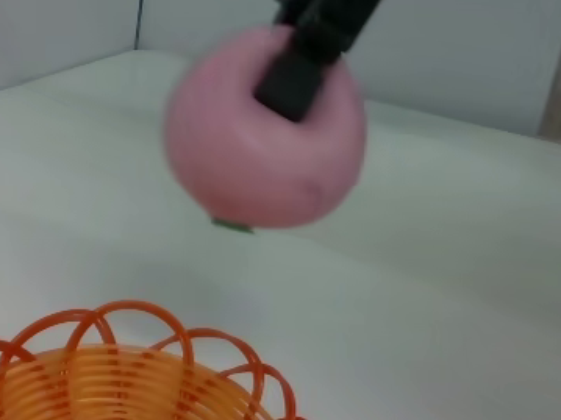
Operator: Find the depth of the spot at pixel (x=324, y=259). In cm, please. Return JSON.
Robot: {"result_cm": 57.6}
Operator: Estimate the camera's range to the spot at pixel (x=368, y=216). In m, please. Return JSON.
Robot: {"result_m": 0.651}
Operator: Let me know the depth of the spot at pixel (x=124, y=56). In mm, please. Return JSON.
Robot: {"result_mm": 948}
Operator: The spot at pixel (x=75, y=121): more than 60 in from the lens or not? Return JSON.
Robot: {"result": false}
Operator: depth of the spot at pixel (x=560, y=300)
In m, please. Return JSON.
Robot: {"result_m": 0.577}
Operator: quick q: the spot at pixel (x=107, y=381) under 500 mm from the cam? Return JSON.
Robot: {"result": true}
